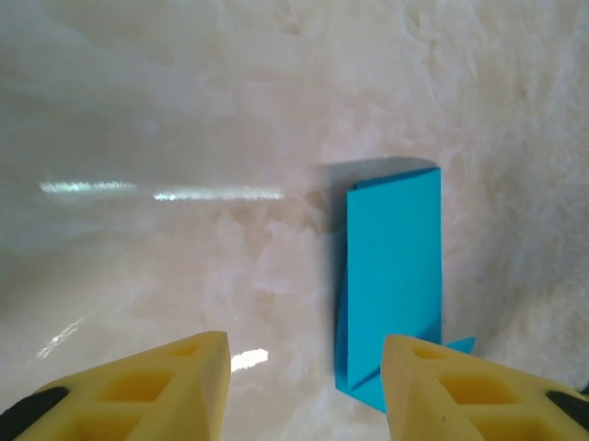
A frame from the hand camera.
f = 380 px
To reach the blue paper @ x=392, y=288, the hand has to go right.
Along the gripper's pointing direction, the blue paper lies ahead of the fingertips by 0.091m.
